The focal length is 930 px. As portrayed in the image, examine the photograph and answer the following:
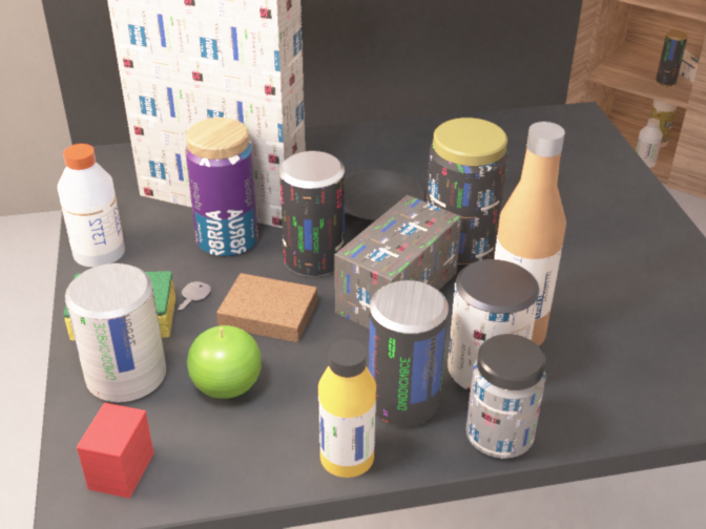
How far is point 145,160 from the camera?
1079 mm

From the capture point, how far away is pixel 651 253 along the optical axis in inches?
40.69

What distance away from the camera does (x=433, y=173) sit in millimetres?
961

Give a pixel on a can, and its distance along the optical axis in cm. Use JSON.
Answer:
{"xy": [489, 311], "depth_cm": 79.5}

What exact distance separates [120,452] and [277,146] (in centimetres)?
39.2

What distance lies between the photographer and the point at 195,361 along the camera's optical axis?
2.714 feet

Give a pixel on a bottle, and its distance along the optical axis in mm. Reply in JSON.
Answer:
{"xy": [347, 410], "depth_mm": 736}

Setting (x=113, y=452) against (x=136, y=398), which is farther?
(x=136, y=398)

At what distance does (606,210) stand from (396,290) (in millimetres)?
414

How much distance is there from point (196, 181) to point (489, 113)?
48.5 centimetres

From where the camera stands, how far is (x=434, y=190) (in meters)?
0.969

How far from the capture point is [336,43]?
4.292 feet

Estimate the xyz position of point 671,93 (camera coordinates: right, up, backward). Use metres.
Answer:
(0.808, 0.432, -2.338)

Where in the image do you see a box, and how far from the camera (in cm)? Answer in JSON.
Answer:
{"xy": [268, 307], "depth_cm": 92.8}

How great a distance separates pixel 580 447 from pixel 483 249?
263mm

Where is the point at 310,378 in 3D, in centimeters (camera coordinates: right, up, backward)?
(-4.0, -10.8, -87.9)

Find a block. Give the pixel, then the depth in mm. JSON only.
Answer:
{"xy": [116, 450], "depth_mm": 741}

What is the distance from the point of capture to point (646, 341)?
0.921 m

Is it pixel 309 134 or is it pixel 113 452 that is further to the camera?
pixel 309 134

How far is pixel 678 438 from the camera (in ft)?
2.699

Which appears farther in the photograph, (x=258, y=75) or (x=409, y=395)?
(x=258, y=75)
